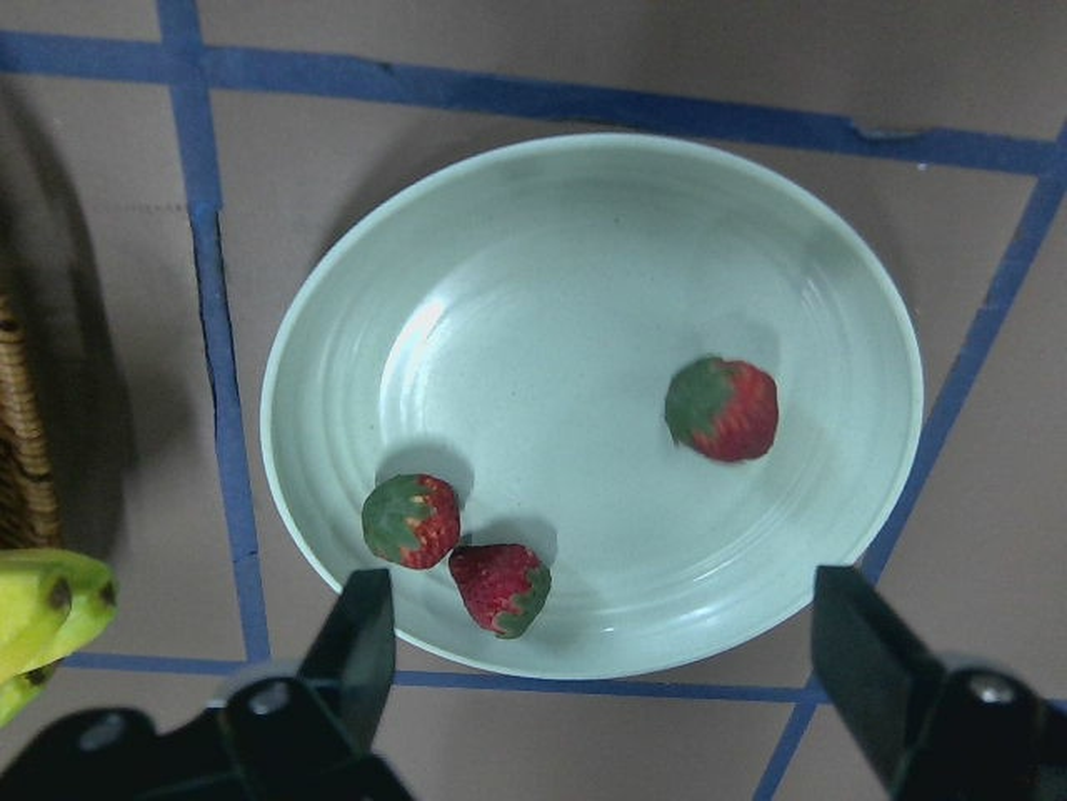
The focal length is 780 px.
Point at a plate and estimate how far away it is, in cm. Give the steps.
Position in the image: (490, 337)
Edges: (262, 406), (921, 406)
Span in the image = 921 - 262 = 659 px
Actual span ≈ 19.2 cm
Depth = focal length * actual span / span in the image = 780 * 19.2 / 659 = 22.7 cm
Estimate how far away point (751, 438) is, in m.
0.24
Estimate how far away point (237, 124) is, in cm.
20.5
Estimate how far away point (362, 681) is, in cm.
12.2
